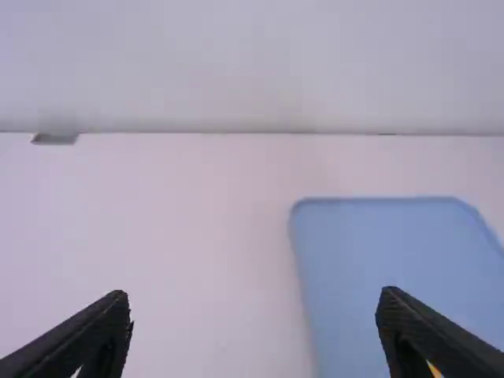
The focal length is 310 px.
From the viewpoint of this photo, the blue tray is 0.394 meters away.
